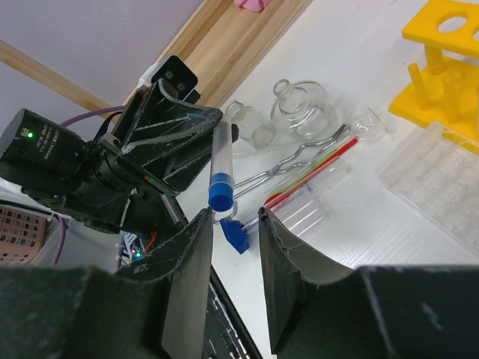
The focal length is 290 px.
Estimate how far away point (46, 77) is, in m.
0.47
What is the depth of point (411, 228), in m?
0.29
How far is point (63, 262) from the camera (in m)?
0.68
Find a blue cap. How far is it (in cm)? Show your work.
Pixel: (232, 227)
Edges: (229, 218), (243, 252)
Size in pixels = √((243 − 229)² + (252 − 218)²) = 37 px
True size ≈ 4.6 cm
Depth = focal length × true size ÷ size in pixels = 290 × 4.6 ÷ 37 = 36.1 cm
